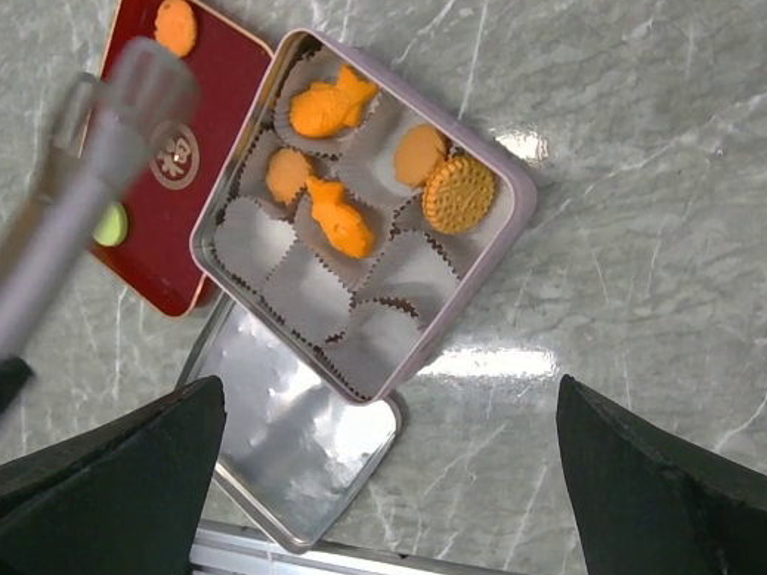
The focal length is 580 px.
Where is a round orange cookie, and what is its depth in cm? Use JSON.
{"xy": [460, 189], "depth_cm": 34.8}
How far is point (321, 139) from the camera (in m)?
0.400
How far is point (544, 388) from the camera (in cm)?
38.9
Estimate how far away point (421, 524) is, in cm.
45.3
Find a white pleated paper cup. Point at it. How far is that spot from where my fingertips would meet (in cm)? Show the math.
Where the fingertips would meet: at (386, 393), depth ≈ 14.9 cm
White pleated paper cup: at (253, 241), depth ≈ 43.5 cm
Ahead = object depth - fingertip depth = 43.5 - 14.9 = 28.6 cm
Right of the fingertips ≈ -11.0 cm
Down from the fingertips ≈ -7.8 cm
Distance = √(ahead² + right² + down²) = √(28.6² + (-11.0)² + (-7.8)²) = 31.6 cm
